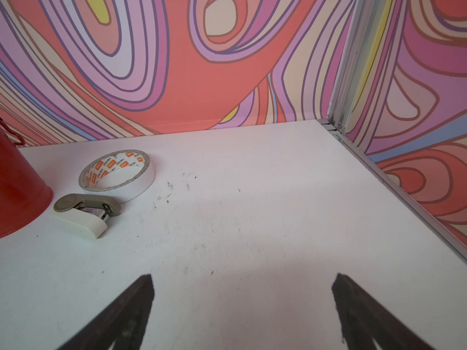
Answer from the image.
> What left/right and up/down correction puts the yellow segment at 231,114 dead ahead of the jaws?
Left by 0.016 metres, then up by 0.001 metres
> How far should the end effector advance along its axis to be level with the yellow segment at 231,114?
0.390 metres
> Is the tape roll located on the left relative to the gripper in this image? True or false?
True
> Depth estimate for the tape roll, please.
0.304 metres
